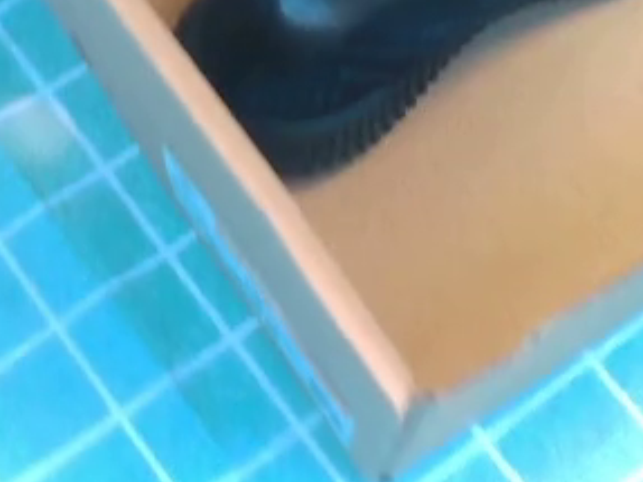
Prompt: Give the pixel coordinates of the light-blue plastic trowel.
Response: The camera can't see the light-blue plastic trowel from here.

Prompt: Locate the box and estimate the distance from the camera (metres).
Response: x=222, y=229, 0.44 meters

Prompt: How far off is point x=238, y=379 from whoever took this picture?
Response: I'd say 0.48 meters.

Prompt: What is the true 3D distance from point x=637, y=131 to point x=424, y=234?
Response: It's about 0.09 meters.

